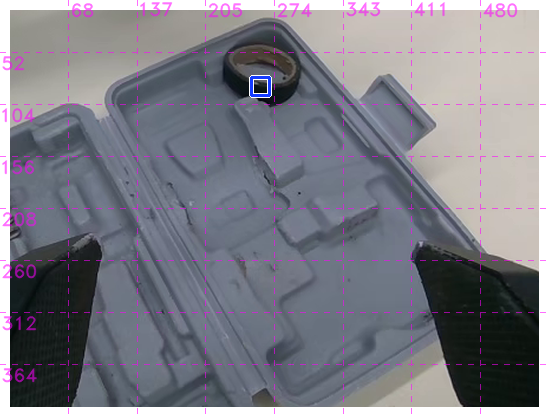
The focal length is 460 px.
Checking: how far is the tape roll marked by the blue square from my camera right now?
~253 millimetres

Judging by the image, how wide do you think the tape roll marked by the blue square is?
~45 millimetres

